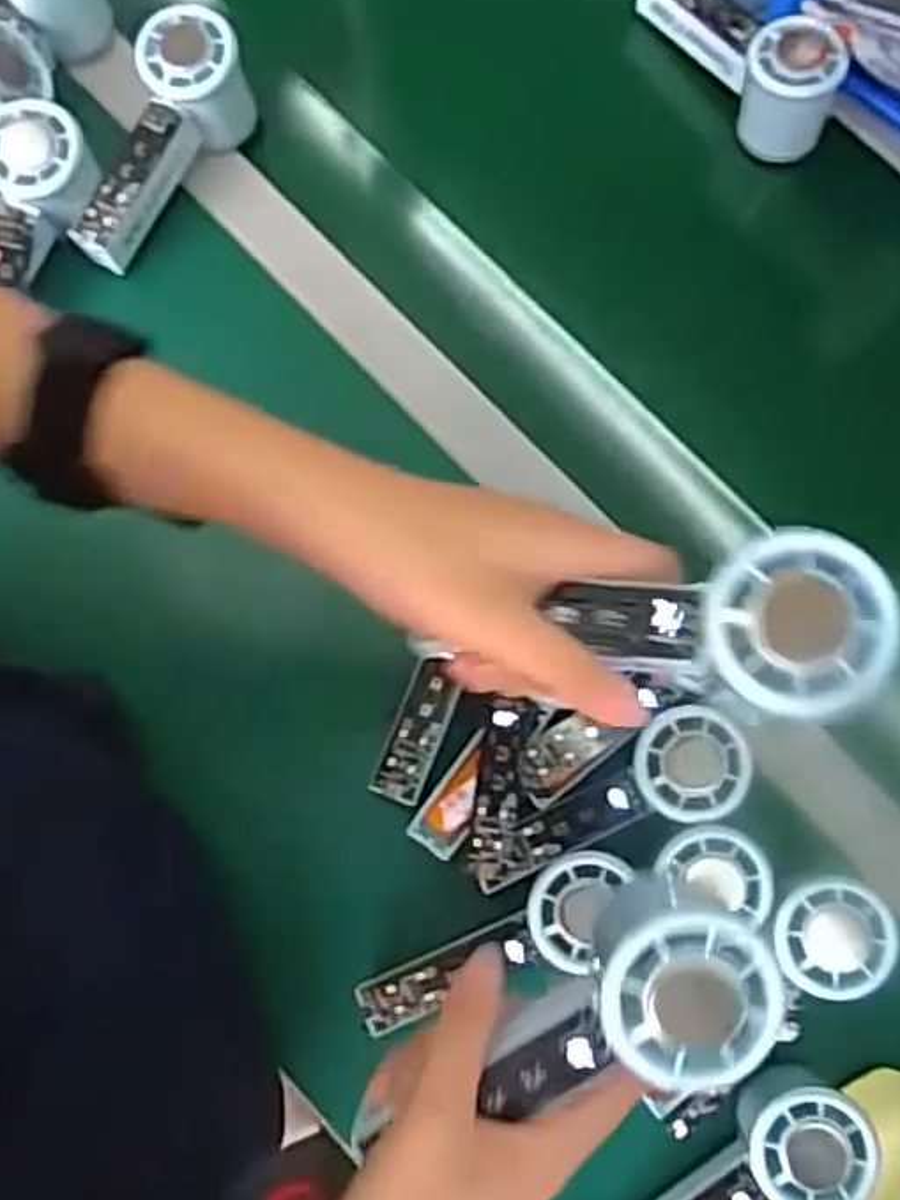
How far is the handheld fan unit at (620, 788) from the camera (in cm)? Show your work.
Endpoints: (463, 852), (752, 758)
Real size ~ 15.4 cm
Apparent size = sqrt((752 - 463)**2 + (852 - 758)**2) = 304 px
Focal length ~ 990 px
Distance from the camera = focal length * real size / apparent size = 990 * 15.4 / 304 = 50.2 cm
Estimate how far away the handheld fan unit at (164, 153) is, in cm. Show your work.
Endpoints: (211, 7), (118, 277)
Real size ~ 17.2 cm
Apparent size = sqrt((211 - 118)**2 + (277 - 7)**2) = 286 px
Distance from the camera = focal length * real size / apparent size = 990 * 17.2 / 286 = 59.5 cm
